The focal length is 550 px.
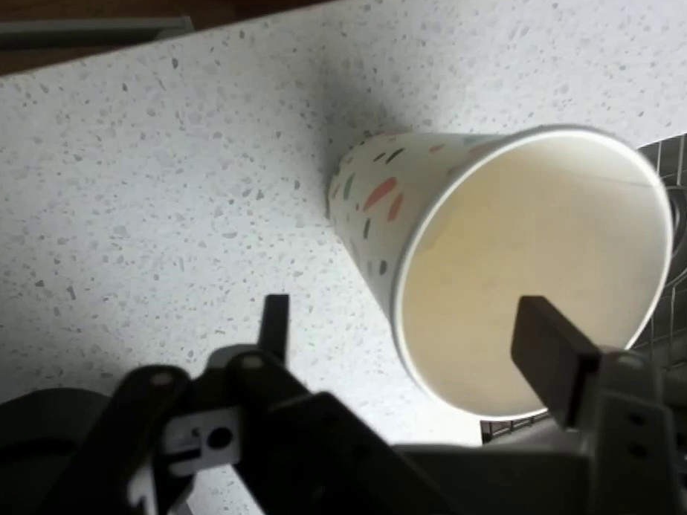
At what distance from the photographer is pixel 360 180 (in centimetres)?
20.5

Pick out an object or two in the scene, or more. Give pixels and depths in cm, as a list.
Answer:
- cup (490,253): 22.8 cm

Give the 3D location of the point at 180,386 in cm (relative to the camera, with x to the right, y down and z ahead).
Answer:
(-3.3, 2.6, 10.8)

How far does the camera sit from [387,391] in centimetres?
29.5

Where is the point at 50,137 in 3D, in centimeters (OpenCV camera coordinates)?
(-11.3, -4.7, 20.3)

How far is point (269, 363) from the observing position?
0.119 metres

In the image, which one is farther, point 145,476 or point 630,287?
point 630,287

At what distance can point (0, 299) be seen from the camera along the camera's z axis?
21.6 centimetres

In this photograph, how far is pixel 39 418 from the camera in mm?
162

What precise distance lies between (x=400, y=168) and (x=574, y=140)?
0.051m

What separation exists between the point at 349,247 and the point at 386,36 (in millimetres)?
94

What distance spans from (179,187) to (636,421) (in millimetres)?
184

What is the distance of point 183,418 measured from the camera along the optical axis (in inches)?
4.15

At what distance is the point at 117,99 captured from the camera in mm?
207

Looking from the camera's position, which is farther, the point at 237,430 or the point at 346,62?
the point at 346,62

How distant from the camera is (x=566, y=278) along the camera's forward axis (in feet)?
0.648

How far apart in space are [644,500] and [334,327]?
200 mm

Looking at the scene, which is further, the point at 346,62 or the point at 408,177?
the point at 346,62
